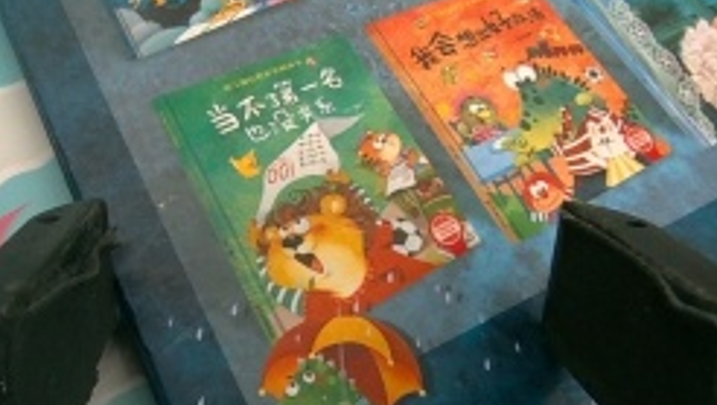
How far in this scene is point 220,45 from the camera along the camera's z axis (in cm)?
10.9

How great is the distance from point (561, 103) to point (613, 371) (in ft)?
0.178

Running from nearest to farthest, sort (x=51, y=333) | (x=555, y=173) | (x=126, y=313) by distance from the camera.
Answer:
(x=51, y=333) → (x=126, y=313) → (x=555, y=173)

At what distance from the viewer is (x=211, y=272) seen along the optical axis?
0.297 ft

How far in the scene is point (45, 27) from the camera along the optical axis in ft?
0.343

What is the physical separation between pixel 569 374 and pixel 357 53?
63mm

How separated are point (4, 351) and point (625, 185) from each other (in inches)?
3.87

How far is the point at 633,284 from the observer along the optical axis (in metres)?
0.078

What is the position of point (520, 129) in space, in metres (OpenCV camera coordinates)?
(0.027, -0.013, 0.114)

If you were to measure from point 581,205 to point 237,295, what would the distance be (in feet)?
0.163

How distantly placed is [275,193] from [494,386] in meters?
0.042

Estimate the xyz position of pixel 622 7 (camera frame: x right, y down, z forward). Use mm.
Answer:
(53, -40, 138)

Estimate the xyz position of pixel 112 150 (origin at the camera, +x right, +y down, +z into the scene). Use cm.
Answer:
(-3.9, -0.8, 9.6)

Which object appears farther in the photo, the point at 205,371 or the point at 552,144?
the point at 552,144

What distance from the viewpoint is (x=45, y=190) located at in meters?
0.110

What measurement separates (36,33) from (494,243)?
8.5 centimetres

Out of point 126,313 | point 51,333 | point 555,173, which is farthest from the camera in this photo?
point 555,173

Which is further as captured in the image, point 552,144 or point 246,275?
point 552,144

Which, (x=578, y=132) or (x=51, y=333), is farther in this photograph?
(x=578, y=132)

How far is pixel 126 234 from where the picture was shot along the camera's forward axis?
0.297 feet

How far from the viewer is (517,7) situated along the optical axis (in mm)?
132

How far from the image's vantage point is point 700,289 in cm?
7.1

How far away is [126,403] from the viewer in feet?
0.315
